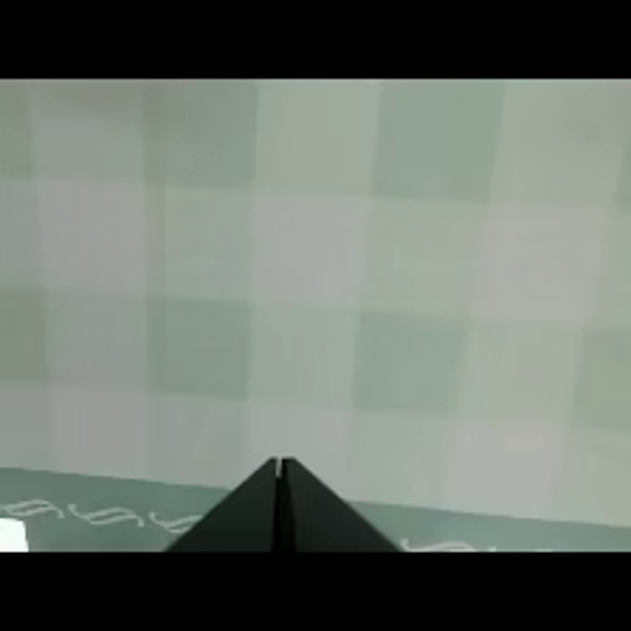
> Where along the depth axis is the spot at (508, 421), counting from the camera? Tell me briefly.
The estimated depth of the spot at (508, 421) from the camera is 258 millimetres.
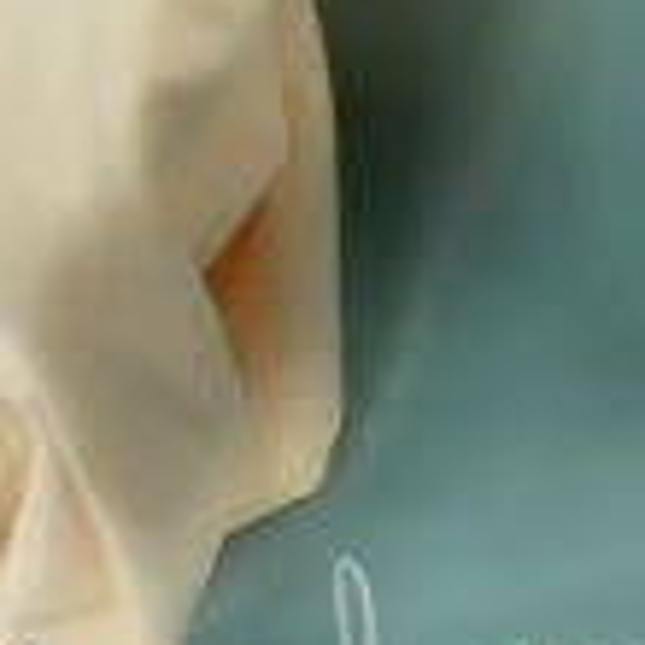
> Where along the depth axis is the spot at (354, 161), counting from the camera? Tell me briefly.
The estimated depth of the spot at (354, 161) from the camera is 205 millimetres.
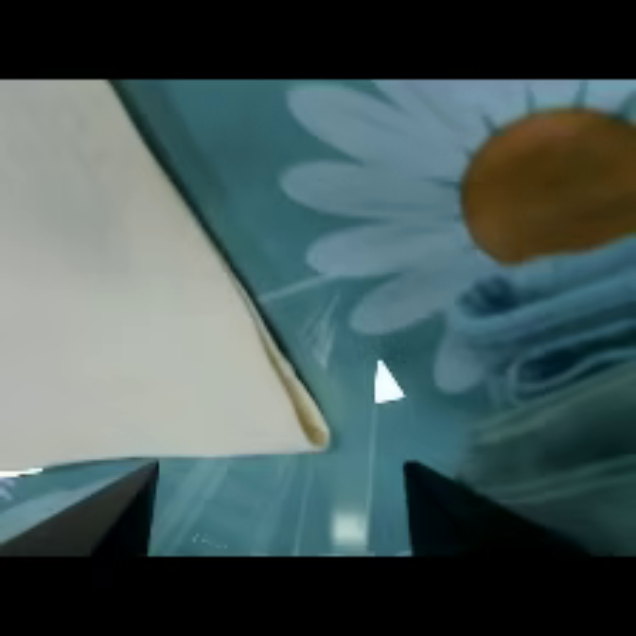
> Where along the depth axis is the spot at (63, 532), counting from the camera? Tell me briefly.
The estimated depth of the spot at (63, 532) from the camera is 142 millimetres.
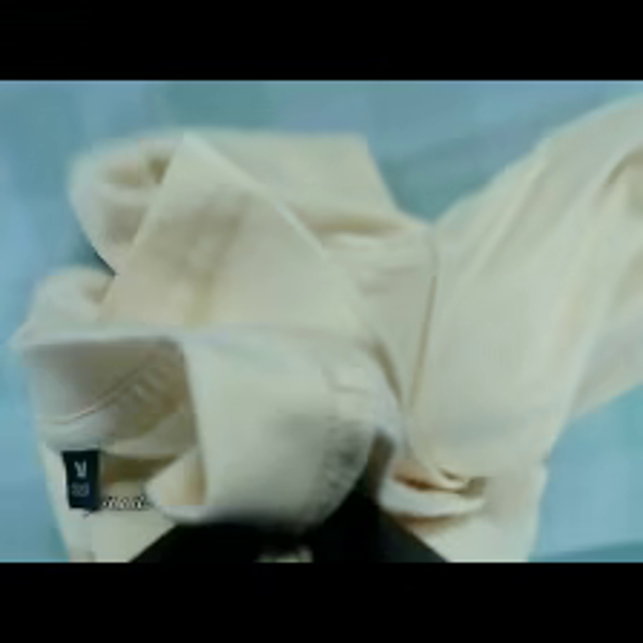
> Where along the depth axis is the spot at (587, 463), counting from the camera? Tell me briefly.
The estimated depth of the spot at (587, 463) from the camera is 310 millimetres.
